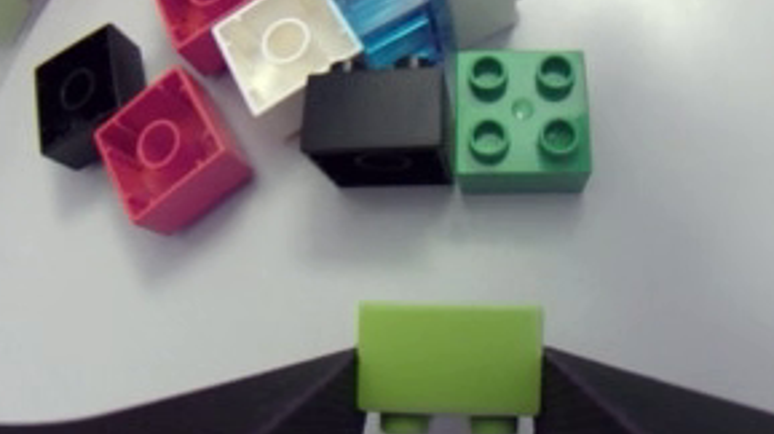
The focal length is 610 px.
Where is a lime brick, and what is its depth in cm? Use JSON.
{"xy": [451, 349], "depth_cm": 10.3}
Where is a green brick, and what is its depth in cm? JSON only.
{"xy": [520, 121], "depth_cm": 14.0}
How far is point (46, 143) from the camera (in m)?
0.149
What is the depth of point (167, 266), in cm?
16.0
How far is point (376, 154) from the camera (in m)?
0.132
